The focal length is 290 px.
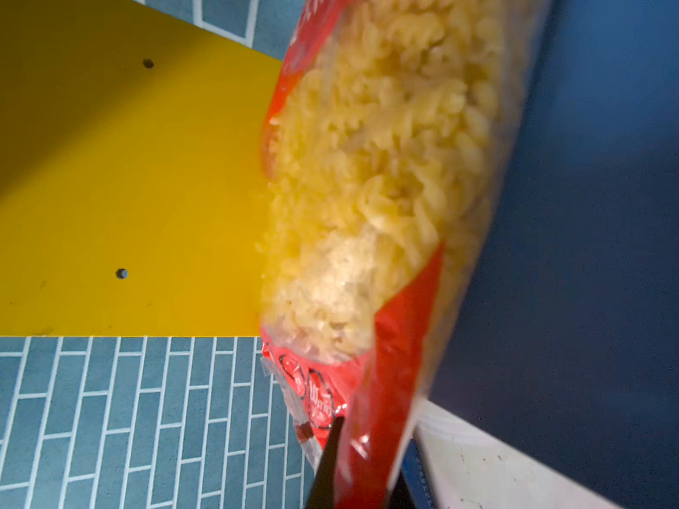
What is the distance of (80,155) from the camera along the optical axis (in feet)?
0.588

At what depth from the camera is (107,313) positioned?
18.0 centimetres

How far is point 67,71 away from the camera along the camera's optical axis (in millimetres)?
180

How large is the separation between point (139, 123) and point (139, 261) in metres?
0.082

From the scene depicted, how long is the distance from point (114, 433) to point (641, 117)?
0.735m

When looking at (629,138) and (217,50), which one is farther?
(217,50)

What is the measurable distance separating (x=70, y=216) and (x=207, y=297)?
8.5 cm

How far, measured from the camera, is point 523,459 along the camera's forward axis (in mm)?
202

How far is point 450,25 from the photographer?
2.74 inches

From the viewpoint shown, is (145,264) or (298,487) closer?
(145,264)

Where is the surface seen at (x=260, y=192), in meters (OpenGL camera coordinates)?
(-0.057, 0.042, -0.214)

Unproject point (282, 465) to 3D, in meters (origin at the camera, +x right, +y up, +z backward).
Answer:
(-0.123, -0.434, -0.621)

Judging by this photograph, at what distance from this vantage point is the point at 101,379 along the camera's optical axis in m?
0.532

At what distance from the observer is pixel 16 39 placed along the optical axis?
0.172 m

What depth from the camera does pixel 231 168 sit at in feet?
0.686

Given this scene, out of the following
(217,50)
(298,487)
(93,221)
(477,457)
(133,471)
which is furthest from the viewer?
(298,487)

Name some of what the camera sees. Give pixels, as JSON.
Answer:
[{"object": "film", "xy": [381, 176]}]

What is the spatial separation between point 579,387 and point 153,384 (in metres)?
0.677
